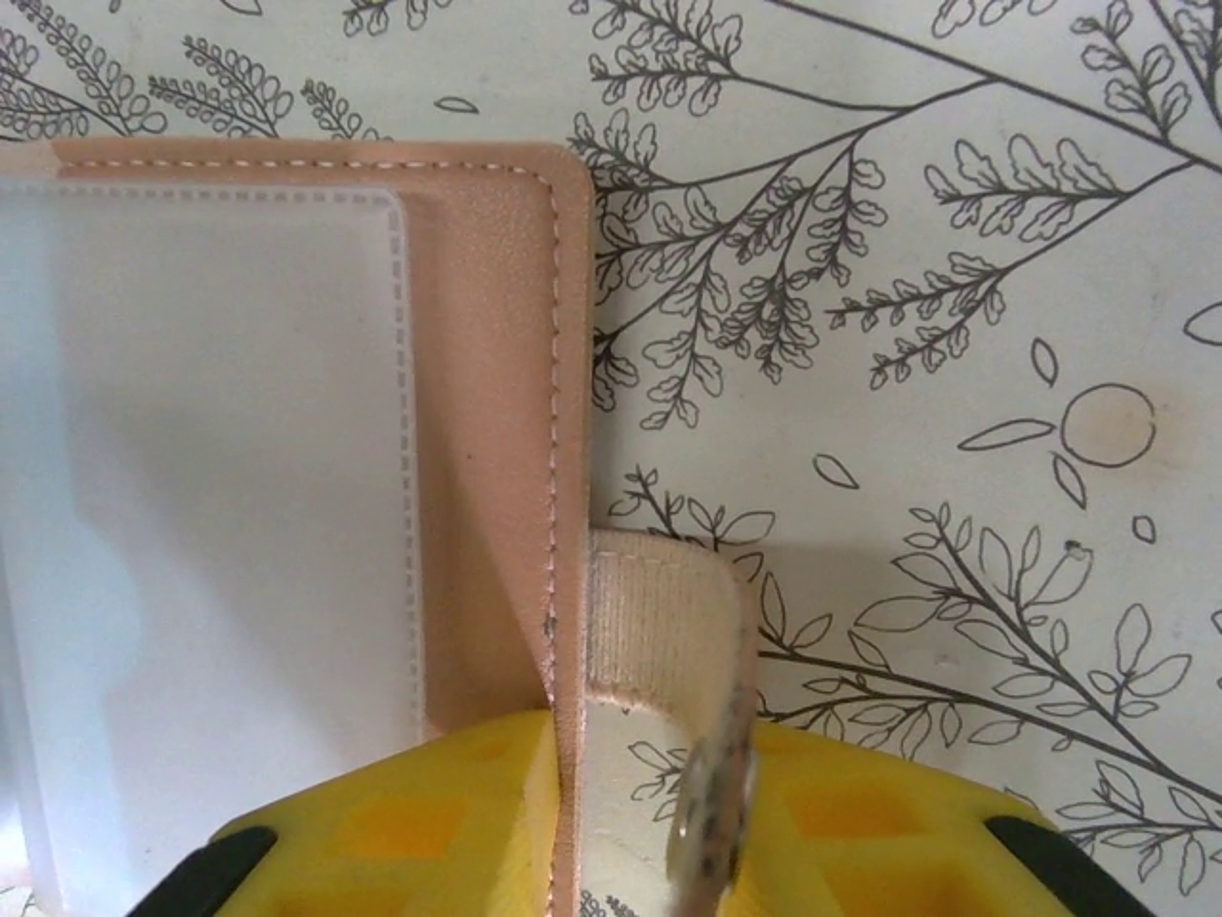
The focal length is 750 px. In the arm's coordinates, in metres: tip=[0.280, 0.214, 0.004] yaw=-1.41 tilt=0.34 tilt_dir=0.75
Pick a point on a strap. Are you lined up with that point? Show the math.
Strap: pixel (673, 612)
Going straight down, the gripper lands at: (626, 742)
Offset right in the picture ~ 0.006 m
Offset up in the picture ~ 0.017 m
Picture right, in the arm's axes = (cos(yaw), sin(yaw)) = (cos(-1.41), sin(-1.41)) = (0.160, -0.987)
Picture up, in the arm's axes = (-sin(yaw), cos(yaw)) = (0.987, 0.160)
Move = offset right * picture right + offset up * picture up = 0.006 * (0.160, -0.987) + 0.017 * (0.987, 0.160) = (0.018, -0.003) m
Target = tip + move = (0.280, 0.214) + (0.018, -0.003) = (0.298, 0.211) m
Length of the move = sqrt(0.018**2 + (-0.003)**2) = 0.018 m
Lined up (within 0.02 m)? 0.018 < 0.02, so yes
